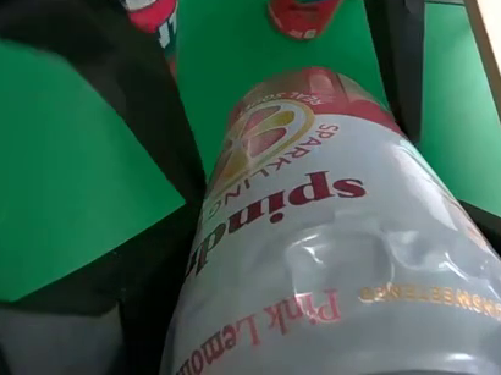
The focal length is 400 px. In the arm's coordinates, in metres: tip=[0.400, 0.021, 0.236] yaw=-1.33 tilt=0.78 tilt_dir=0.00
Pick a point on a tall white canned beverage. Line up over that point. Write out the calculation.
Tall white canned beverage: at (352, 281)
Going straight down, the gripper lands at: (336, 218)
Gap right in the picture ~ -0.014 m, after correcting for the viewing angle (in raw pixels, the point is right of the landing spot)
Gap up in the picture ~ -0.020 m
Picture right, in the arm's axes = (cos(yaw), sin(yaw)) = (cos(-1.33), sin(-1.33)) = (0.238, -0.971)
Picture up, in the arm's axes = (-sin(yaw), cos(yaw)) = (0.971, 0.238)
Move = gap right * picture right + gap up * picture up = -0.014 * (0.238, -0.971) + (-0.020) * (0.971, 0.238) = (-0.023, 0.009) m
Target = tip + move = (0.400, 0.021) + (-0.023, 0.009) = (0.377, 0.030) m
Length of the move = sqrt((-0.023)**2 + 0.009**2) = 0.025 m
Lined up already (within 0.02 m)? 0.025 >= 0.02, so no
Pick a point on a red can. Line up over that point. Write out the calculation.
Red can: at (150, 3)
Going straight down, the gripper lands at: (336, 218)
Gap right in the picture ~ -0.081 m
Gap up in the picture ~ 0.152 m
Picture right, in the arm's axes = (cos(yaw), sin(yaw)) = (cos(-1.33), sin(-1.33)) = (0.238, -0.971)
Picture up, in the arm's axes = (-sin(yaw), cos(yaw)) = (0.971, 0.238)
Move = gap right * picture right + gap up * picture up = -0.081 * (0.238, -0.971) + 0.152 * (0.971, 0.238) = (0.128, 0.115) m
Target = tip + move = (0.400, 0.021) + (0.128, 0.115) = (0.528, 0.136) m
Length of the move = sqrt(0.128**2 + 0.115**2) = 0.172 m
Lined up already (within 0.02 m)? 0.172 >= 0.02, so no
